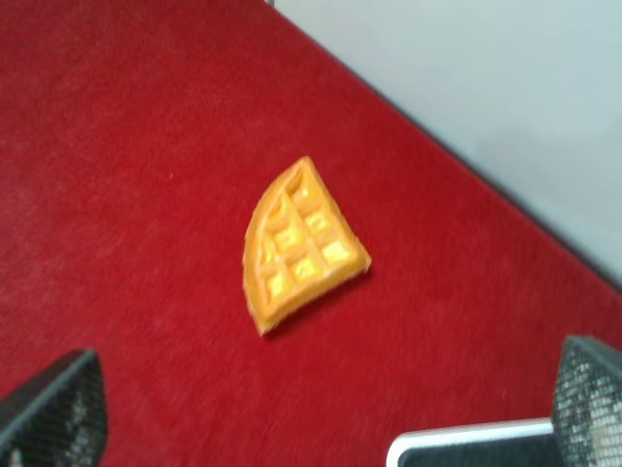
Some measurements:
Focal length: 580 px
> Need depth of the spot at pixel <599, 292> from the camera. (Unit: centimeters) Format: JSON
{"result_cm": 43.0}
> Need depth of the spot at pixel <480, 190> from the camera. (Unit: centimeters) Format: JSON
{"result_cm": 42.8}
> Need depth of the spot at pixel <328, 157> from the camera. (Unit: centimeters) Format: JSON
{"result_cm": 41.3}
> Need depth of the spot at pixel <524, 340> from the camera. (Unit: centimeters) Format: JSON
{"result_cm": 41.4}
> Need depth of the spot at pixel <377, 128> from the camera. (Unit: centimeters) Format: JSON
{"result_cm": 42.3}
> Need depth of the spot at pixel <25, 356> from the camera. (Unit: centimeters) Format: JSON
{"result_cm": 36.2}
